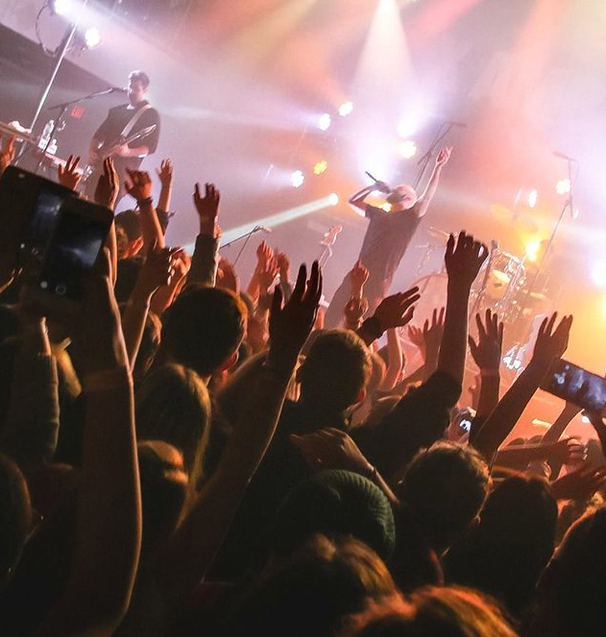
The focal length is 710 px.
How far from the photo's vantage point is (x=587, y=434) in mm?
9703

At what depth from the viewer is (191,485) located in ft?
4.96

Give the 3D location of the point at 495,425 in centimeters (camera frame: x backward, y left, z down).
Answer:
(-253, -69, 38)

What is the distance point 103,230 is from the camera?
4.07 ft

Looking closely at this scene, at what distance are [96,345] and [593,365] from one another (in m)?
14.7

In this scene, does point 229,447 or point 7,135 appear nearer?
point 229,447

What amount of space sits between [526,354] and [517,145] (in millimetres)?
4171

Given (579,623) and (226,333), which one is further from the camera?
(226,333)

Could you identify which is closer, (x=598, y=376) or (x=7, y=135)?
(x=598, y=376)

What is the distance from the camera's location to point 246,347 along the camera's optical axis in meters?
2.85

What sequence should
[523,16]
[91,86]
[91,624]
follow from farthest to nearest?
[523,16] > [91,86] > [91,624]

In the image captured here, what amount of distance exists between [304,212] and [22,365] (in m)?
12.6

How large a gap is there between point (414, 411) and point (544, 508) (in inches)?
20.2

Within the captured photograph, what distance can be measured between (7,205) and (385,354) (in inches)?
120

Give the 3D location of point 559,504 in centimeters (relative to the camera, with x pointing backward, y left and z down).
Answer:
(-262, -95, 69)

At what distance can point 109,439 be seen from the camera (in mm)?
1166

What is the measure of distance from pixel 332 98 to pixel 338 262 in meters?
3.21

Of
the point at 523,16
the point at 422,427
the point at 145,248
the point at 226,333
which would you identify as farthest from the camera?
the point at 523,16

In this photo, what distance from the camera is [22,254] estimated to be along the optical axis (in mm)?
1273

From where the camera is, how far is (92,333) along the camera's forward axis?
3.94 ft

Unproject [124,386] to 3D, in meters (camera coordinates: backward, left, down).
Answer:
(-1.19, 0.30, 0.11)

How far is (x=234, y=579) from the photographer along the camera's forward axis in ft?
5.48

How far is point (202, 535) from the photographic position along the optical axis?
1372mm
